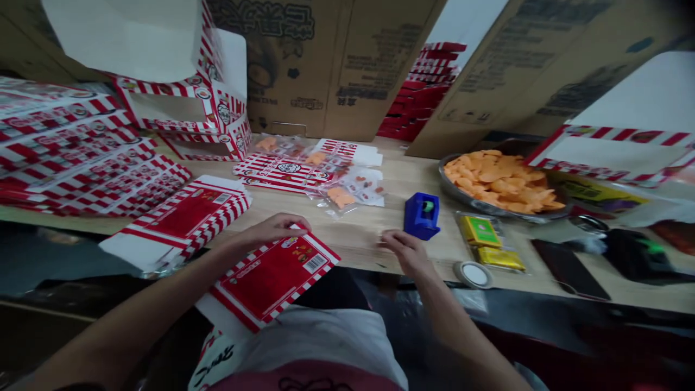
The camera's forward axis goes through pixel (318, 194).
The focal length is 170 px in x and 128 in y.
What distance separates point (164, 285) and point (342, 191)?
42.9 cm

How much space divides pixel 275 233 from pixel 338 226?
19.3 cm

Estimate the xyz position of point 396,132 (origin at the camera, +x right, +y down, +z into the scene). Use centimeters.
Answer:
(36.0, -38.1, 79.4)

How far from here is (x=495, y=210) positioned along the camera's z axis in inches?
18.77

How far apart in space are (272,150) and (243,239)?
1.525 feet

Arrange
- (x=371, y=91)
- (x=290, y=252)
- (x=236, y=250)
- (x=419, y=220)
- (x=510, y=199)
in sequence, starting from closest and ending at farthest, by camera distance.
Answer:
1. (x=236, y=250)
2. (x=290, y=252)
3. (x=419, y=220)
4. (x=510, y=199)
5. (x=371, y=91)

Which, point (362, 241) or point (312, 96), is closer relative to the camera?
point (362, 241)

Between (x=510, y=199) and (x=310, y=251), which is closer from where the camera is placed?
(x=310, y=251)

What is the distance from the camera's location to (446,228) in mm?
472

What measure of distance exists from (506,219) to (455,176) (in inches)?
8.59

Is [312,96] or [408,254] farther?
[312,96]

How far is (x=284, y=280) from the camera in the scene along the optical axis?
30.2cm

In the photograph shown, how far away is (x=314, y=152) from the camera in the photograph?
645 millimetres

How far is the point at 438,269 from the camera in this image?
1.251 ft

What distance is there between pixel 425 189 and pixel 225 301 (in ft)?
2.131

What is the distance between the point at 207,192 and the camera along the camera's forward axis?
0.438 m

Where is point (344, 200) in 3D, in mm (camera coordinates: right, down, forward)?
(72, 23, 479)

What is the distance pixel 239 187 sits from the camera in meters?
0.467

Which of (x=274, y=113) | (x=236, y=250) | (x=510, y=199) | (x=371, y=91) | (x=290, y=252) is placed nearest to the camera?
(x=236, y=250)

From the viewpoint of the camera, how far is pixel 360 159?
2.124 feet

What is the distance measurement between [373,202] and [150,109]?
73.1 centimetres

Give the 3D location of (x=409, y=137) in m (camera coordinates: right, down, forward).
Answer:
(0.426, -0.352, 0.800)

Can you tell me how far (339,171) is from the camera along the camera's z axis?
1.916ft
